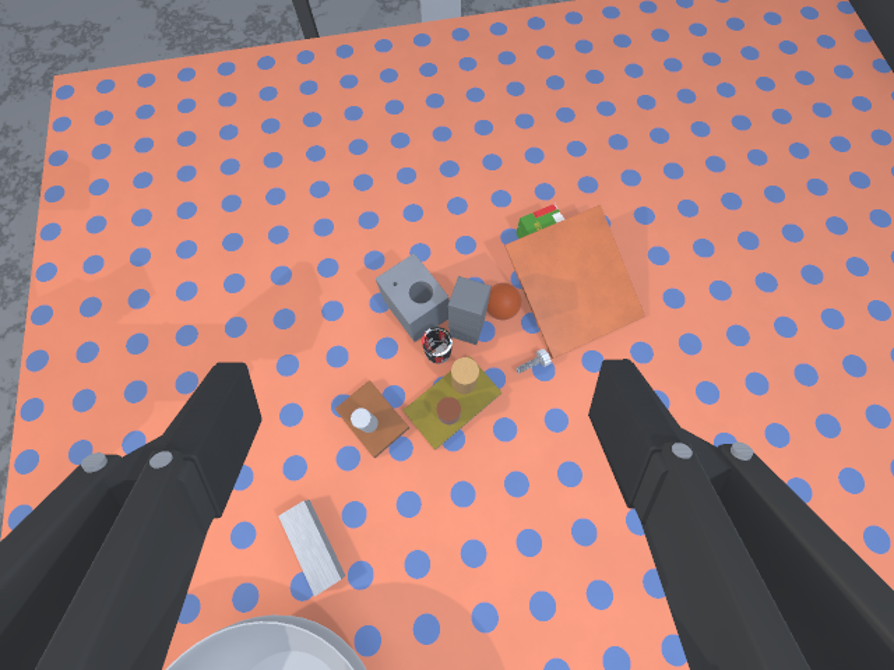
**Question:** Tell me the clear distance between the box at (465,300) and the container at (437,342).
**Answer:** 0.6 centimeters

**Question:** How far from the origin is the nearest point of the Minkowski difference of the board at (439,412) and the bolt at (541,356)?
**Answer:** 2.9 centimeters

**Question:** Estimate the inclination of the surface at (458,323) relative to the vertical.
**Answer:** 0 deg

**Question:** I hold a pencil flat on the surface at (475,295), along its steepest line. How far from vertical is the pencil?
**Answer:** 90 deg

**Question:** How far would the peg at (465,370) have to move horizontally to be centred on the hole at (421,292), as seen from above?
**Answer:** 9.6 centimeters

